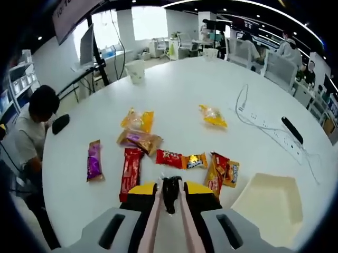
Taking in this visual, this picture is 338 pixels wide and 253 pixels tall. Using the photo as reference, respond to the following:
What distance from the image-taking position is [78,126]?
26.1 cm

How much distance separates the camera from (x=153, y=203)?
6.8 centimetres

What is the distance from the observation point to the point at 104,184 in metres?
0.154

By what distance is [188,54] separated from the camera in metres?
3.044

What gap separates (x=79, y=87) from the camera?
4.222 feet

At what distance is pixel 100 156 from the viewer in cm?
19.0

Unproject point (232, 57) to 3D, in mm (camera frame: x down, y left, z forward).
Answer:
(-1172, -987, 1304)

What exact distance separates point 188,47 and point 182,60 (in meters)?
2.963

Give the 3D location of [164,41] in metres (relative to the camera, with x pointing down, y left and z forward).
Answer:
(-3.267, 0.258, 3.142)

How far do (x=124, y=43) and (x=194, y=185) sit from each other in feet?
16.131

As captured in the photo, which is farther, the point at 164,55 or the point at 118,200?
the point at 164,55

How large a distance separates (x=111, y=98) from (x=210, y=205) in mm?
403

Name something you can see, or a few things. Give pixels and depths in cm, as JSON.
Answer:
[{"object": "yellow bag", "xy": [137, 119], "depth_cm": 23.1}, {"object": "red-and-gold strip", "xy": [182, 160], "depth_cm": 17.6}, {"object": "long red bar", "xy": [130, 171], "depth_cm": 16.0}, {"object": "round white table", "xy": [173, 90], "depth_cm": 33.7}, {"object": "orange-red packet", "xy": [222, 173], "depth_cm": 15.1}, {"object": "yellow packet", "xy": [213, 116], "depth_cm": 22.1}]

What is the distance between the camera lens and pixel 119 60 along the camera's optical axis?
1.552 m

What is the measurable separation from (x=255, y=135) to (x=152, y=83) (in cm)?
36.5

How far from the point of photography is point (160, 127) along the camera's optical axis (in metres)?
0.235

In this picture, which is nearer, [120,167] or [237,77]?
[120,167]

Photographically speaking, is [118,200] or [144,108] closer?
[118,200]
